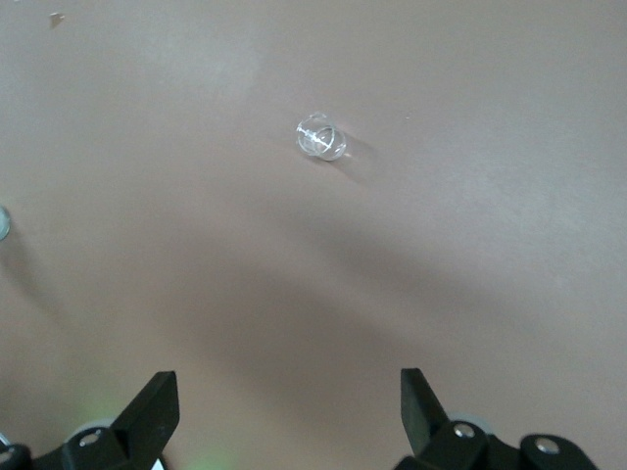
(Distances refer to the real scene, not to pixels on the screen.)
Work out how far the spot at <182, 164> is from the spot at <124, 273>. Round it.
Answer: 21 cm
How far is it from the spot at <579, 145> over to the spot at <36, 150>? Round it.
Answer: 85 cm
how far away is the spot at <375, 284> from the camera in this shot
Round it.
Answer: 48 cm
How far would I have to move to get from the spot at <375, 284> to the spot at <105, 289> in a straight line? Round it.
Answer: 47 cm
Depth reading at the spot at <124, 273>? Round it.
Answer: 63 cm
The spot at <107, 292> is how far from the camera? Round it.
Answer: 64 cm
